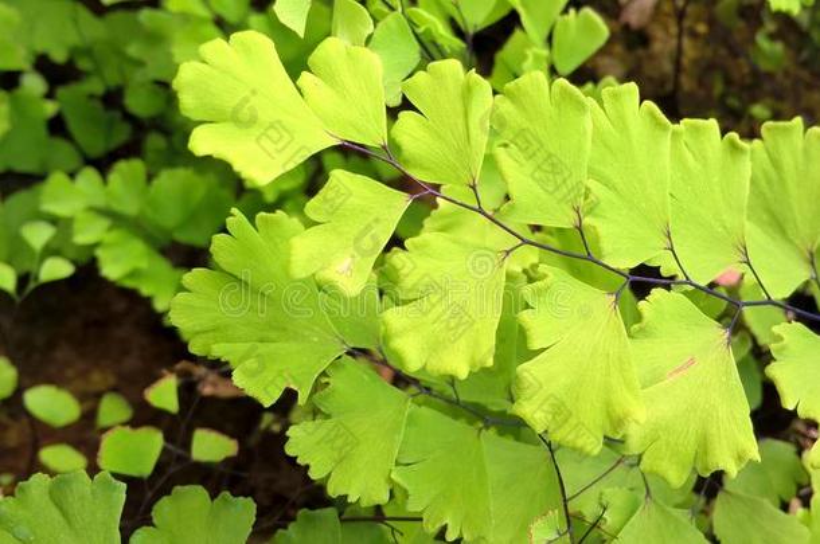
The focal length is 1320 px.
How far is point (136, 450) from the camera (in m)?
0.168
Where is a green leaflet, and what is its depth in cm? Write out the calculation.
Pixel: (687, 394)
Endpoints: (667, 292), (705, 474)
Size in the image = √((705 − 667)² + (474 − 292)²) = 186 px
Real size ≈ 2.0 cm
Depth = focal length × real size / size in the image = 1320 × 2.0 / 186 = 14.2 cm
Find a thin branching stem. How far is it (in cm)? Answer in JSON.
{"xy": [597, 478], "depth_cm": 16.2}
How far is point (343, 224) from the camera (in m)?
0.137
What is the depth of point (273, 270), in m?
0.152
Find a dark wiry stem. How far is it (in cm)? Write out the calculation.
Pixel: (436, 394)
Endpoints: (348, 348), (523, 426)
Size in the image = √((523 − 348)² + (426 − 348)²) = 192 px
Real size ≈ 2.3 cm
Depth = focal length × real size / size in the image = 1320 × 2.3 / 192 = 15.8 cm
